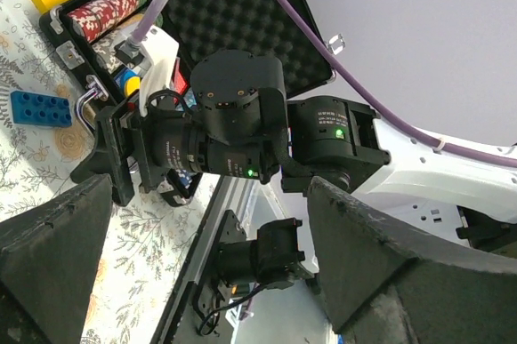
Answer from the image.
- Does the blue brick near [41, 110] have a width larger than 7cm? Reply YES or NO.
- NO
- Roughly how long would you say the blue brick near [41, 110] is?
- 6.2cm
